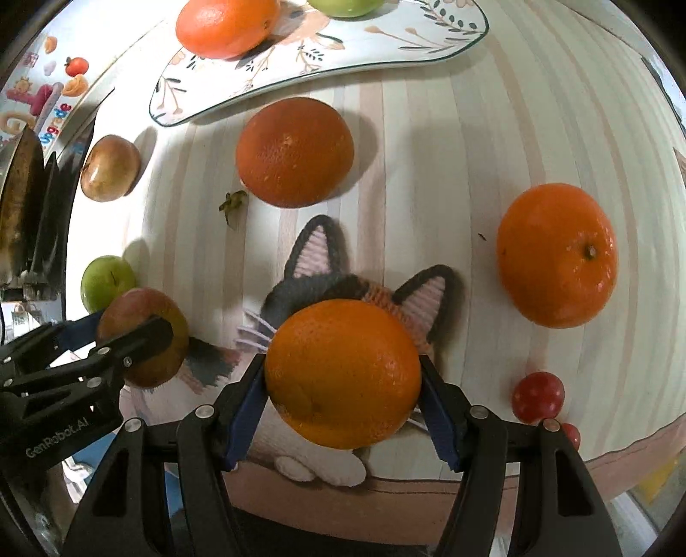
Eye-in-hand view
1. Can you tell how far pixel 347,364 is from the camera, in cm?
8.6 centimetres
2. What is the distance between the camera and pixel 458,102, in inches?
4.5 inches
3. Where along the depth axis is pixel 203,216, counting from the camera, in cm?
15.6 centimetres
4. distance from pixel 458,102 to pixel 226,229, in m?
0.163 metres
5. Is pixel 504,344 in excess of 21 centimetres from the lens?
no
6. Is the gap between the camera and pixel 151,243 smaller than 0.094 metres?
no
